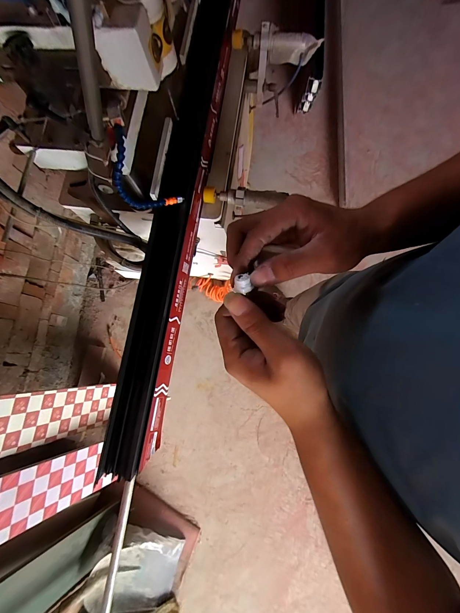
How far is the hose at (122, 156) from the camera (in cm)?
58.6
